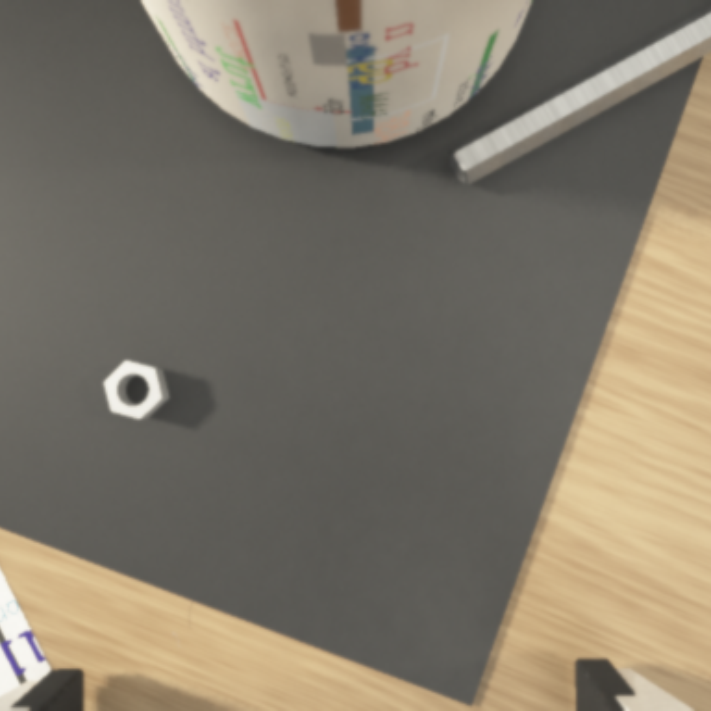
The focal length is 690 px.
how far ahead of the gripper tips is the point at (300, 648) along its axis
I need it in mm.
5 mm forward.
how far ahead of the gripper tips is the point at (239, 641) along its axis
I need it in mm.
5 mm forward.
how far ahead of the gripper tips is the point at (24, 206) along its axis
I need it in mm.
5 mm forward.
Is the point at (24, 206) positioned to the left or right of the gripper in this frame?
The answer is left.
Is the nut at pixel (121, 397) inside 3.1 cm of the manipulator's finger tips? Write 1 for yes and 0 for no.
0
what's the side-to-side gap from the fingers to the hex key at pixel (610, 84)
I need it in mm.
52 mm to the right.
